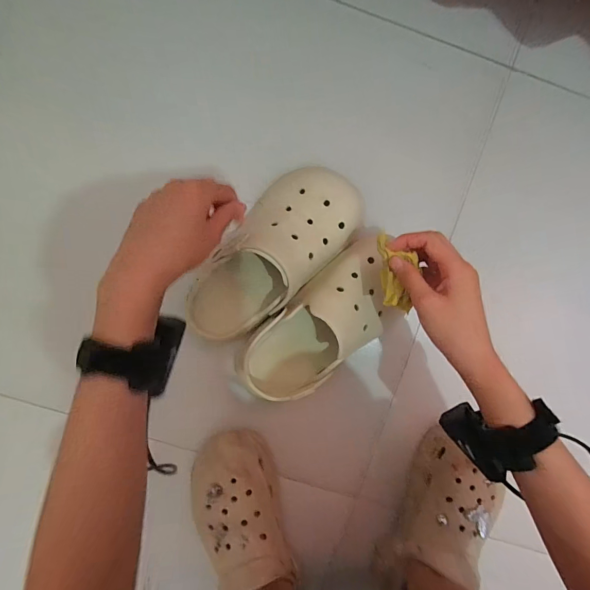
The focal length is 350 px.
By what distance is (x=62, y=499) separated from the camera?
0.228 m

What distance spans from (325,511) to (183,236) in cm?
42.4

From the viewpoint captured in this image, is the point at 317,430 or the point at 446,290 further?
the point at 317,430

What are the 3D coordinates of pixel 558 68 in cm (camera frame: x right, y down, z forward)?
(35.1, -30.1, 47.1)

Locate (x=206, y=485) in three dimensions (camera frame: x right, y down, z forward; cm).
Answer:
(-10.6, 22.9, 42.5)

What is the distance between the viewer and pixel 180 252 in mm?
274

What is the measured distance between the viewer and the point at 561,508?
26.9cm

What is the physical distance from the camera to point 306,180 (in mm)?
410

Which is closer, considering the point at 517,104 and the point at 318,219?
the point at 318,219

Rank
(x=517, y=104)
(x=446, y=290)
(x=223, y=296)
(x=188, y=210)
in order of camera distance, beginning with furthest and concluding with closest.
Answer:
(x=517, y=104) → (x=223, y=296) → (x=446, y=290) → (x=188, y=210)

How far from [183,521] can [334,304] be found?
0.378 meters

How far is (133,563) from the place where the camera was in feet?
0.834

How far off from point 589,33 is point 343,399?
1.807 ft

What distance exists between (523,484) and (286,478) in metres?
0.295

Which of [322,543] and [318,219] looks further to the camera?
[322,543]

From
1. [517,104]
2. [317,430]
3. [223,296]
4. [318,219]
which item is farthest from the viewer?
[517,104]

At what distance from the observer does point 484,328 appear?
30.7 cm

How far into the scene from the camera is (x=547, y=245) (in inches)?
27.20

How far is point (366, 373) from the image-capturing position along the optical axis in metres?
0.476

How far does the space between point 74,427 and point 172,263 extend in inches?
5.14

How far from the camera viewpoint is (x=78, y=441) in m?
0.237

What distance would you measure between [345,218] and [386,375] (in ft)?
0.723

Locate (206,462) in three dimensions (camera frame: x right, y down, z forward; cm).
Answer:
(-10.8, 20.5, 43.3)
